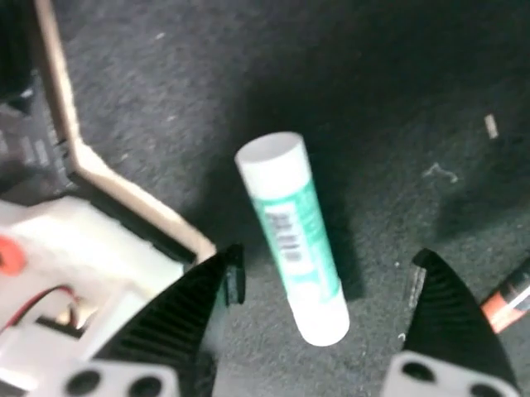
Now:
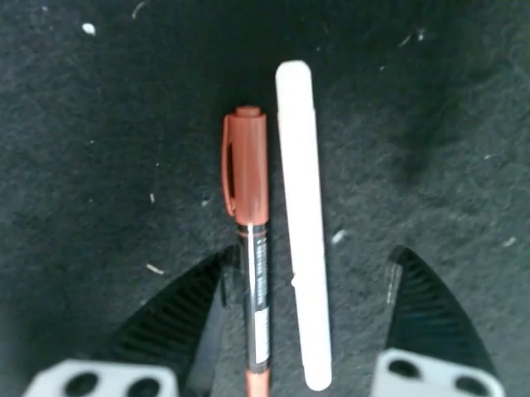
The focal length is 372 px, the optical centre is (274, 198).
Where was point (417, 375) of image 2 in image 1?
on the gripper
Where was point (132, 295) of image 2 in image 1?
[410, 149]
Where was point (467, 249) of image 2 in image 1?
out of view
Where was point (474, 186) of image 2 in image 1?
out of view
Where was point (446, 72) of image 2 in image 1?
out of view
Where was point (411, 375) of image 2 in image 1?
on the gripper
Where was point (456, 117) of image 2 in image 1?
out of view
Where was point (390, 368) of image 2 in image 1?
on the gripper
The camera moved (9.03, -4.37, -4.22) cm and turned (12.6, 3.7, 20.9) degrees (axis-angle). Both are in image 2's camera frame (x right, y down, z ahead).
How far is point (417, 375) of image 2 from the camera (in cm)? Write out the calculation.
Same point in image 1: it moves with the camera, so can't triangulate
Depth ≈ 7.6 cm
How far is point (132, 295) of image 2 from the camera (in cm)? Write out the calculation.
Same point in image 1: (410, 149)
Lens distortion: small
Without the rotation = (410, 149) rotated by (-12.6, -3.7, -20.9) degrees = (371, 190)
Parallax in x = 371 - 132 = 239 px
Pixels from centre = 371 - 274 = 97 px
Depth = (focal length · move right - pixels from centre · move ahead) / parallax = (372 · 9.03 - 97 · (-4.22)) / 239 = (3359.16 - (-409.34)) / 239 = 3768.5 / 239 = 15.8 cm
